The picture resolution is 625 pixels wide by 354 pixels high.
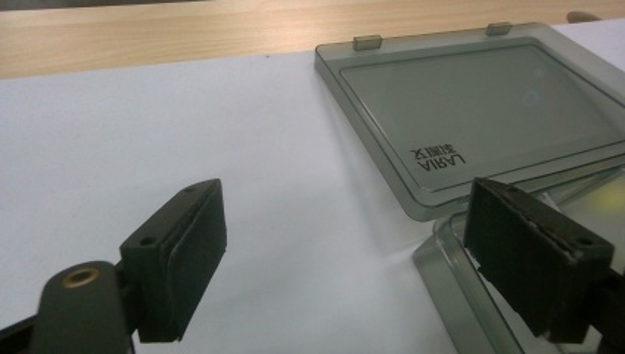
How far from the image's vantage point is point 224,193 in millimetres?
158

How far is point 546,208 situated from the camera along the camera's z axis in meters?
0.077

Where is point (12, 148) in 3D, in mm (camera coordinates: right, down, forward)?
(-146, -14, 154)

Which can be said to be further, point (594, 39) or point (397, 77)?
point (594, 39)

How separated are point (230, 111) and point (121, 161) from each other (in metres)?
0.062

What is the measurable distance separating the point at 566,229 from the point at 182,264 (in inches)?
3.30

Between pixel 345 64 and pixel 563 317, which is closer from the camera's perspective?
pixel 563 317

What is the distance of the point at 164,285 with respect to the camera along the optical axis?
63mm

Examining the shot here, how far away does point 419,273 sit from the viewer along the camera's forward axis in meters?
0.150

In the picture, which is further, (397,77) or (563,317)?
(397,77)

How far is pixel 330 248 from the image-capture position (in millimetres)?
151

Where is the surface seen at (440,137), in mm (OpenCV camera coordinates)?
(77, -24, 194)

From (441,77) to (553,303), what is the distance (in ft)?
0.624

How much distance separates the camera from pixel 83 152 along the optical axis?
0.518 feet

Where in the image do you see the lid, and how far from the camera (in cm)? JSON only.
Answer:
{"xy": [478, 111], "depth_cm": 21.2}

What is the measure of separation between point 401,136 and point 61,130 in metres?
0.183

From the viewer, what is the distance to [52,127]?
0.162 metres

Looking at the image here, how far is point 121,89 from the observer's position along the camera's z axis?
181 mm
